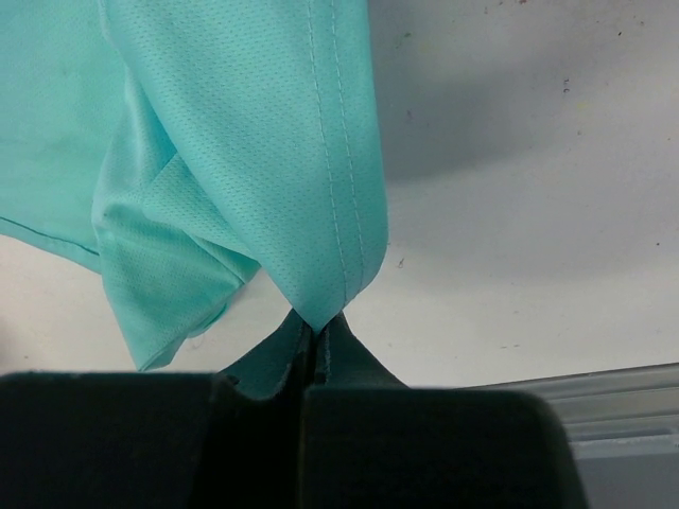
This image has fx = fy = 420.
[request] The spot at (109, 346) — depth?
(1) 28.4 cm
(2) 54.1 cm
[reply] (1) 28.4 cm
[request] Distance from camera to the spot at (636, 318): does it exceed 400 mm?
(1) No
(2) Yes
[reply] (1) No
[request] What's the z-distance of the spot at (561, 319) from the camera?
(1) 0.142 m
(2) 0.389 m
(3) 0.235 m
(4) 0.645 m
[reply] (3) 0.235 m
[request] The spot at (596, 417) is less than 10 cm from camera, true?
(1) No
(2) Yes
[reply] (1) No
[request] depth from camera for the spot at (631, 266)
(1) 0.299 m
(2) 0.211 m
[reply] (2) 0.211 m
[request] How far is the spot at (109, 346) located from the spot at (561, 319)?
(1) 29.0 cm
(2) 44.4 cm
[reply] (1) 29.0 cm
